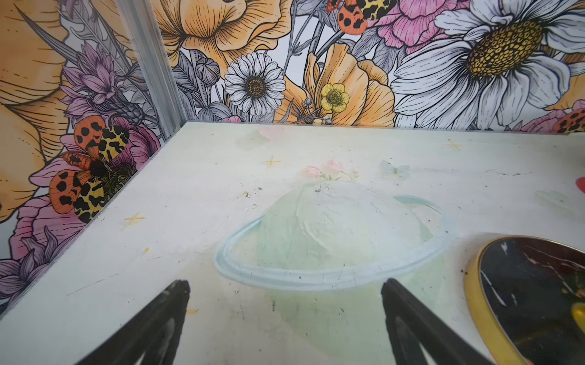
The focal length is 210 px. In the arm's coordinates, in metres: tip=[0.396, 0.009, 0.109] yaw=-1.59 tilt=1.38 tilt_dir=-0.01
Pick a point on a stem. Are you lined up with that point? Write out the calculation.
Stem: at (340, 33)
Going straight down, the gripper lands at: (284, 359)
Error right in the picture ≈ 0.102 m
Error up in the picture ≈ 0.390 m
Picture right, in the arm's axes = (cos(yaw), sin(yaw)) = (cos(-1.59), sin(-1.59)) = (-0.019, -1.000)
Picture up, in the arm's axes = (-sin(yaw), cos(yaw)) = (1.000, -0.019)
Move = error right × picture right + error up × picture up = 0.102 × (-0.019, -1.000) + 0.390 × (1.000, -0.019) = (0.388, -0.109) m
Target = tip + move = (0.396, 0.009) + (0.388, -0.109) = (0.784, -0.100) m
Length of the move = √(0.388² + (-0.109)²) = 0.403 m
Lined up (within 0.02 m)? 0.403 ≥ 0.02, so no
